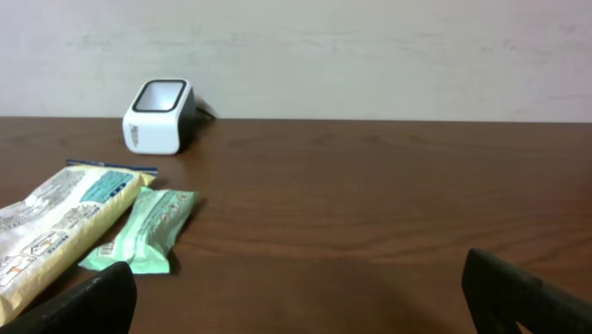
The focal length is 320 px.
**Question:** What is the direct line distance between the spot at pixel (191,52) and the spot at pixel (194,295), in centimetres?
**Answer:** Roughly 42.0 centimetres

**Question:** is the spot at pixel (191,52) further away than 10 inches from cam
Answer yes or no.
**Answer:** Yes

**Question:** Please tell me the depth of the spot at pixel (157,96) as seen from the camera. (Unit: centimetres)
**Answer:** Roughly 50.5 centimetres

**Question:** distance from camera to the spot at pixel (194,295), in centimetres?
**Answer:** Roughly 27.3 centimetres

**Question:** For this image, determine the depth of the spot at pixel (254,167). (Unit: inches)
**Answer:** Roughly 17.9 inches

